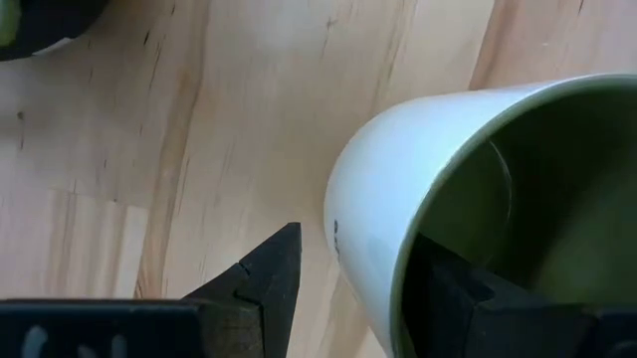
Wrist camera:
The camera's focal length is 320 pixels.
camera to the spot at (350, 216) distance pls
Report lengths in centimeters.
approx. 10.0 centimeters
depth of the spot at (214, 194) relative to the spot at (274, 306), how much more
Report lengths in centimeters.
approx. 8.4 centimeters
Along the viewing direction, how far away is the spot at (124, 153) (centimeters)?
approx. 14.0 centimeters
Please tell me the depth of the spot at (191, 92) as seen from the camera. Report lengths in centimeters.
approx. 14.0 centimeters
